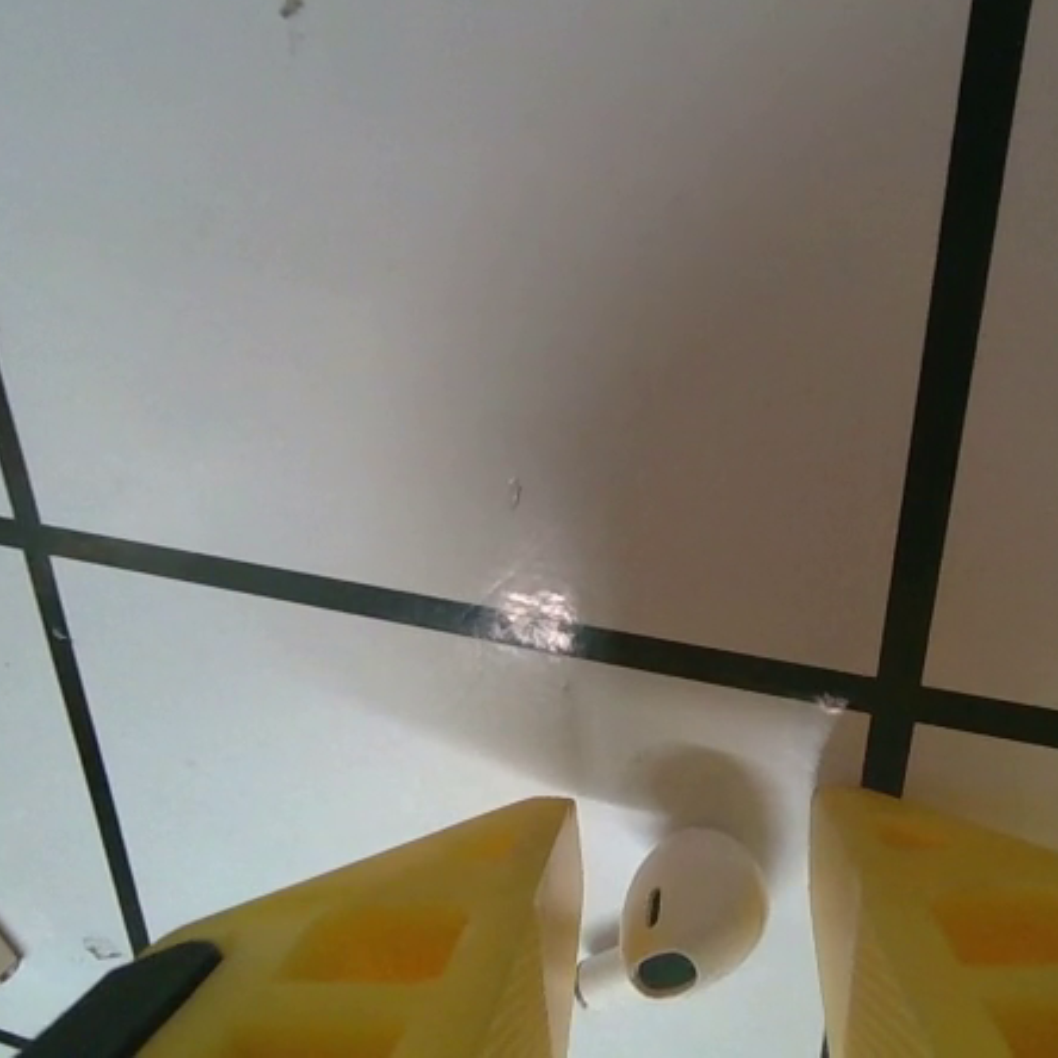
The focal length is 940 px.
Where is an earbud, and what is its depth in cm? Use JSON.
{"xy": [696, 904], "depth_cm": 8.9}
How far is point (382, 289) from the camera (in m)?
0.085
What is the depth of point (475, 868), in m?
0.075
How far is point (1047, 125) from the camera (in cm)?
6.5
